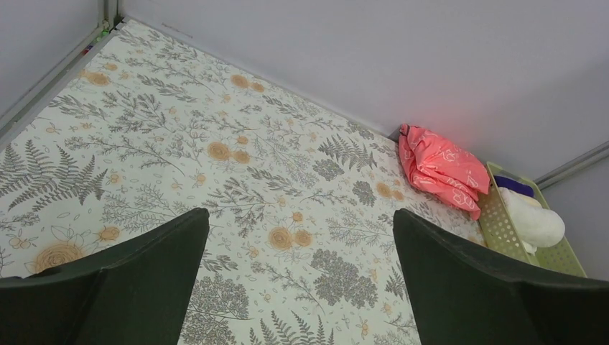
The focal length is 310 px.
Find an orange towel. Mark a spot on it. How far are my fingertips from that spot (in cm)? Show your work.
Where the fingertips would meet: pixel (300, 216), depth ≈ 14.9 cm
Orange towel: pixel (444, 172), depth ≈ 72.1 cm
Forward = object depth - fingertip depth = 72.1 - 14.9 = 57.2 cm
Right of the fingertips ≈ 32.8 cm
Down from the fingertips ≈ -2.7 cm
Total distance = √(forward² + right² + down²) = √(57.2² + 32.8² + (-2.7)²) = 66.0 cm
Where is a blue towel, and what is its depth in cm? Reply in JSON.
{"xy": [506, 182], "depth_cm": 82.3}
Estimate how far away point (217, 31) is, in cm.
63.4
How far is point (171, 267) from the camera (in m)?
0.110
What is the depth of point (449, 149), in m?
0.751
